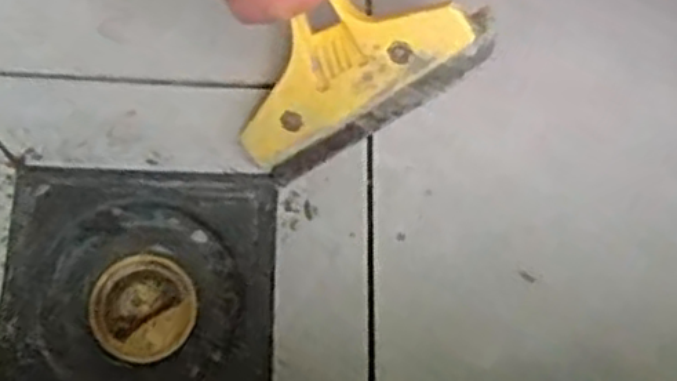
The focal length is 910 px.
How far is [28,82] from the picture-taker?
0.361 metres

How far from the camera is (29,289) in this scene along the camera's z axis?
0.340 metres

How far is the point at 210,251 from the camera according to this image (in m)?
0.361

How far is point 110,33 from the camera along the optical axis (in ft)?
1.209

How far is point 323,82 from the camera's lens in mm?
334

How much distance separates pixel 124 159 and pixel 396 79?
114 mm

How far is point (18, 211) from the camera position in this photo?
347mm

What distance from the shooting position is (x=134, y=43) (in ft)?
1.205

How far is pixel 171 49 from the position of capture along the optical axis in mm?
364

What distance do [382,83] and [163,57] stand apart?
0.313ft

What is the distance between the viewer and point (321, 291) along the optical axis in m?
0.346

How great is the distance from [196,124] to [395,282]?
99 mm

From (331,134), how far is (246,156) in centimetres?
3.9

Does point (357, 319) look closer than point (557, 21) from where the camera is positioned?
Yes

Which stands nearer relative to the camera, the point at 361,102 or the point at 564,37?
the point at 361,102

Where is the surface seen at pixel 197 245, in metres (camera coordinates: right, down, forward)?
(-0.056, 0.022, 0.364)

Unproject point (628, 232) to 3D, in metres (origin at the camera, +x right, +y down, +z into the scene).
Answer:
(0.111, 0.016, 0.370)

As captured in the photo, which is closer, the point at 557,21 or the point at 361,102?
the point at 361,102

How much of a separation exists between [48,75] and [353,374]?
169mm

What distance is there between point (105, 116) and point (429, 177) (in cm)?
13.1

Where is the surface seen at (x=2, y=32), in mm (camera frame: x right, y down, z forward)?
(-141, -66, 368)
